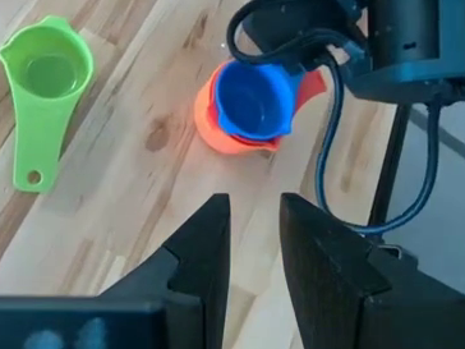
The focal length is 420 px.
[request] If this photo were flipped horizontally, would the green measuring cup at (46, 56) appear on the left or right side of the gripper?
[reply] right
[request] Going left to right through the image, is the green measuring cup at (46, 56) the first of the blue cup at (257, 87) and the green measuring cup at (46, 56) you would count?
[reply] yes
